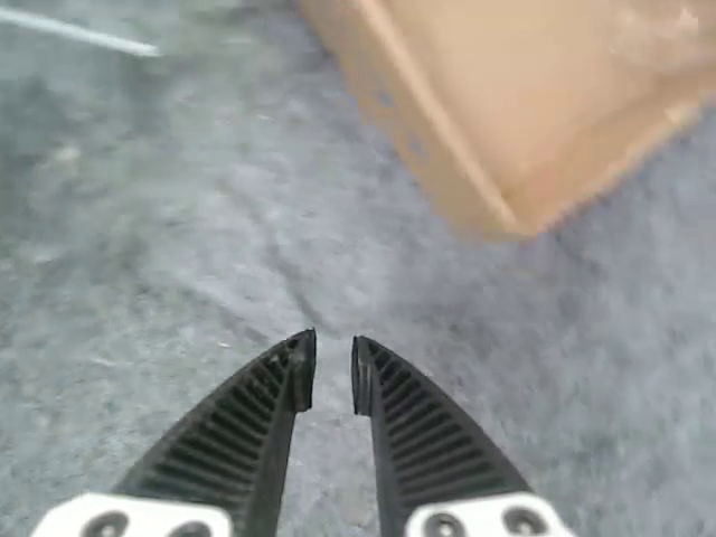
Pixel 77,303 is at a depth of 7.3 inches.
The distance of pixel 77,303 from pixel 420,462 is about 6.0 inches.
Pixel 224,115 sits 7.6 inches from the camera.
